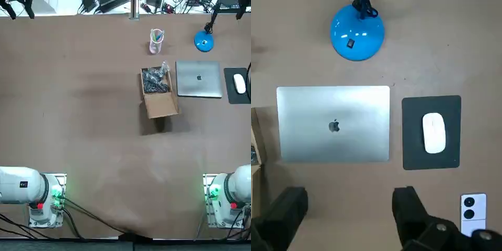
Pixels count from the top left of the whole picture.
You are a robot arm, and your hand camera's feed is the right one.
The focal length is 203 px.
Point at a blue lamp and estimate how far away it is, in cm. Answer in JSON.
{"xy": [356, 30], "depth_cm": 51.7}
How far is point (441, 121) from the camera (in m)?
0.540
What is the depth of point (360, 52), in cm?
52.2
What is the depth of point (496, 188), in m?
0.591
